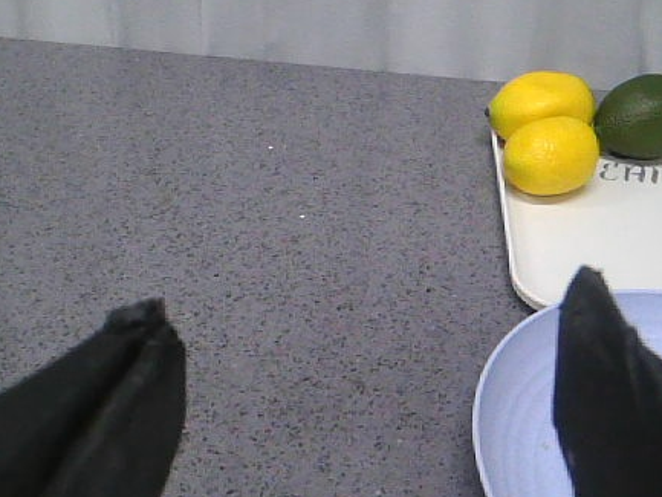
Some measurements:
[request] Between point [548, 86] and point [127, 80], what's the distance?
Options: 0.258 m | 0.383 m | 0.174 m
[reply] 0.383 m
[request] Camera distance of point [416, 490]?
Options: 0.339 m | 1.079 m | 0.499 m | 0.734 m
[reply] 0.339 m
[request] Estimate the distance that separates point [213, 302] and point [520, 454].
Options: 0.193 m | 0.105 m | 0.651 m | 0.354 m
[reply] 0.193 m
